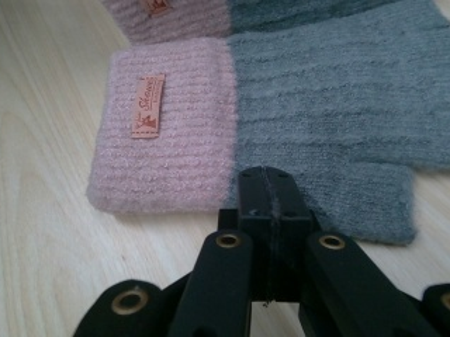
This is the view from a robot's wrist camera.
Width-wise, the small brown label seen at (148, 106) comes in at 1.1cm.
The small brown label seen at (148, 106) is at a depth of 12.9cm.
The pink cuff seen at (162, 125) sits 12.5cm from the camera.
